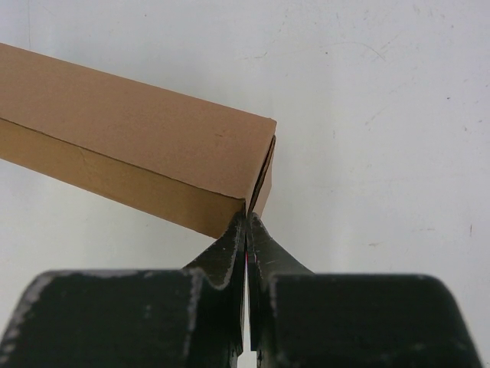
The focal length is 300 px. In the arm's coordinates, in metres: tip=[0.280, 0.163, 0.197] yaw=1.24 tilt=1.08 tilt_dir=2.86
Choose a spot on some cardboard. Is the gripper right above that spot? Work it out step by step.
Cardboard: at (179, 157)
Spot straight below the gripper: (265, 232)
Gap right in the image ≈ -0.033 m
Gap up in the image ≈ 0.031 m
Image right, in the arm's axes = (cos(yaw), sin(yaw)) = (cos(1.24), sin(1.24)) = (0.325, 0.946)
Image up, in the arm's axes = (-sin(yaw), cos(yaw)) = (-0.946, 0.325)
Move = gap right × image right + gap up × image up = -0.033 × (0.325, 0.946) + 0.031 × (-0.946, 0.325) = (-0.040, -0.021) m
New position = tip + move = (0.280, 0.163) + (-0.040, -0.021) = (0.240, 0.142) m
Length of the move = √((-0.040)² + (-0.021)²) = 0.045 m
Lined up (within 0.02 m)? 0.045 ≥ 0.02, so no
